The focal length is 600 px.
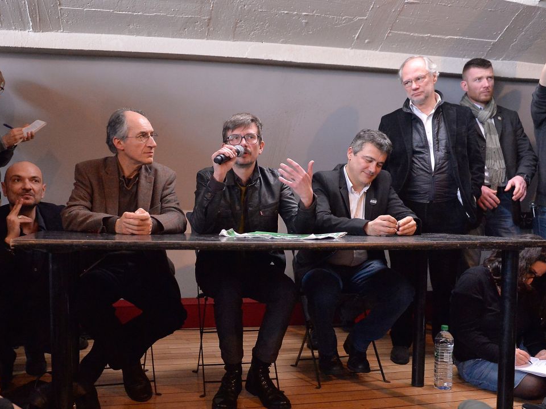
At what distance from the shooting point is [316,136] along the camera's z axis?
430 cm

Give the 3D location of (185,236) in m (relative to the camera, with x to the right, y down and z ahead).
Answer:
(-0.36, 0.13, 2.42)

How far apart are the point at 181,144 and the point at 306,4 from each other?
4.06ft

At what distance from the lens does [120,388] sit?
2.80 m

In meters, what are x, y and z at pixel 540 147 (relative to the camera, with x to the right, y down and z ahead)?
(1.79, -0.38, 4.07)

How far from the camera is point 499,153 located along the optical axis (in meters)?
4.01

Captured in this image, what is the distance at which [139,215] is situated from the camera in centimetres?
249

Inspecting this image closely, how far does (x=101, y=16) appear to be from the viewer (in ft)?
12.0

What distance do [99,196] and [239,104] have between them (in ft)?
5.22

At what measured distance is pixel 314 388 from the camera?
9.47ft

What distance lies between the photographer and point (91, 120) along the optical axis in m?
3.88

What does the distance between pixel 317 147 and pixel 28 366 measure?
242 centimetres

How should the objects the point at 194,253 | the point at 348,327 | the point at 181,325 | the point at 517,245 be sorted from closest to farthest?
the point at 517,245 < the point at 181,325 < the point at 348,327 < the point at 194,253

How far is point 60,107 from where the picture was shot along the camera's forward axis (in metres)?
3.83

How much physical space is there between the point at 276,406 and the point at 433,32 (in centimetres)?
290

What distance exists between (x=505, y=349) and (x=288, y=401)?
0.92 m

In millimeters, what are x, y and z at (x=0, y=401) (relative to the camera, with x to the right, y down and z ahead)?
(-870, 629, 1868)

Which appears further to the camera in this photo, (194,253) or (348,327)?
(194,253)

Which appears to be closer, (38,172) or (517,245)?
(517,245)

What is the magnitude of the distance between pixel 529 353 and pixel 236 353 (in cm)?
158

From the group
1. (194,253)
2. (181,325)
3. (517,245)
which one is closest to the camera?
(517,245)

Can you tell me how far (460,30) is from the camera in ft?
14.0
